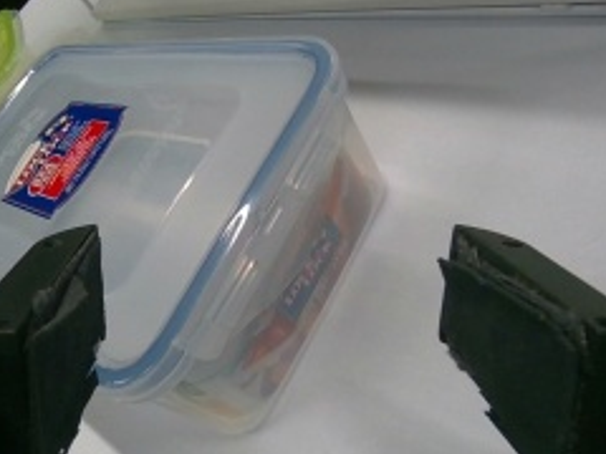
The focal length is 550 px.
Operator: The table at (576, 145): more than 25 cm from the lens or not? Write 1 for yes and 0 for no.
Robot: 0
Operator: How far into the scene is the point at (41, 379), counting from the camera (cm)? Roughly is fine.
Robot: 7 cm
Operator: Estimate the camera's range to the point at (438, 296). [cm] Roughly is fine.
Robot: 19 cm
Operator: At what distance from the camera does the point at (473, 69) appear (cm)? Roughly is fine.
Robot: 23 cm
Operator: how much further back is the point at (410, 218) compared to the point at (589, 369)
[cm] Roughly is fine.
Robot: 14 cm
